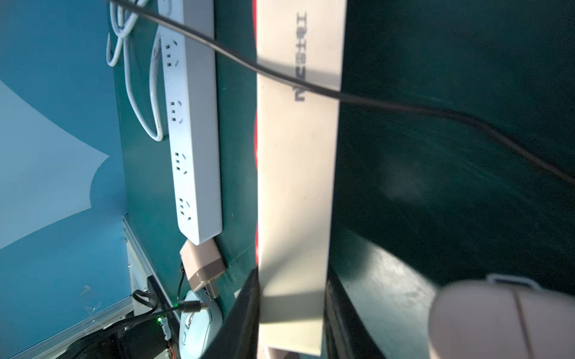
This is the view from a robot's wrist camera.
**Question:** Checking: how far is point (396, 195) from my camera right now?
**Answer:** Point (396, 195) sits about 94 millimeters away.

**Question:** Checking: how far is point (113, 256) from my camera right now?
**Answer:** Point (113, 256) sits about 573 millimeters away.

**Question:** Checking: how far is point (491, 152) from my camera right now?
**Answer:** Point (491, 152) sits about 72 millimeters away.

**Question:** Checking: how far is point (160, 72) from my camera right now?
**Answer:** Point (160, 72) sits about 238 millimeters away.

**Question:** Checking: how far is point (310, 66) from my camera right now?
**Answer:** Point (310, 66) sits about 63 millimeters away.

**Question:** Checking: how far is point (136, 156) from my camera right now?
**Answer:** Point (136, 156) sits about 384 millimeters away.

